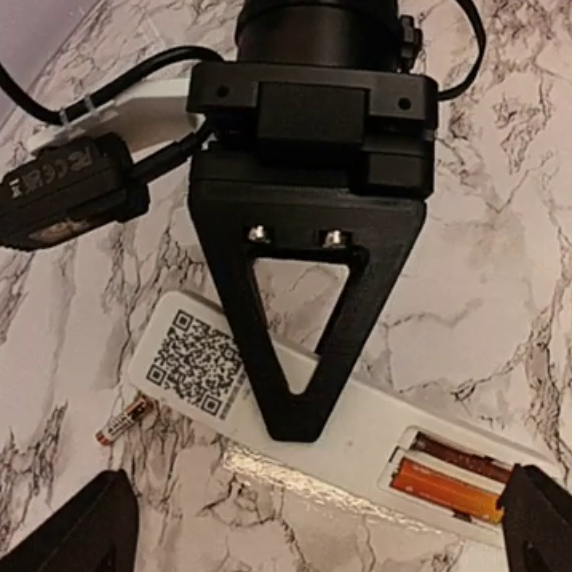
how far left-right is the printed QR code at <198, 363> relative to the hand
Use centimeters.

left 3.7 cm

What's the along-axis gap between the gripper tips and the printed QR code at <198, 363> in centimeters?

6.5 cm

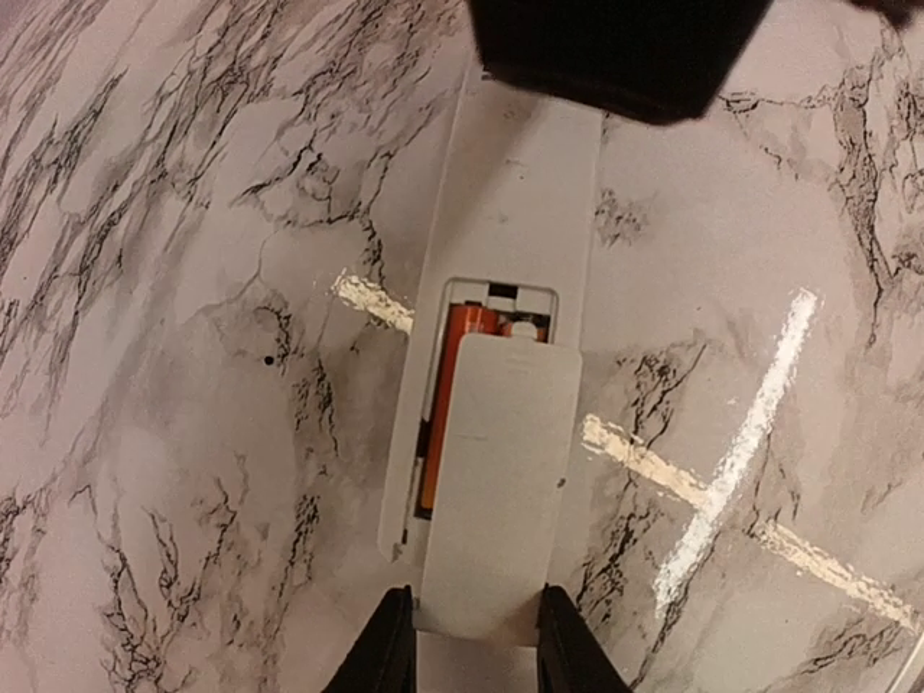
how far left-right is the reddish-orange battery at <467, 318> relative to the hand
Use centimeters.

left 0.2 cm

What's the along-axis gap between the gripper tips and the reddish-orange battery at <467, 318> in centimeters?

3.1 cm

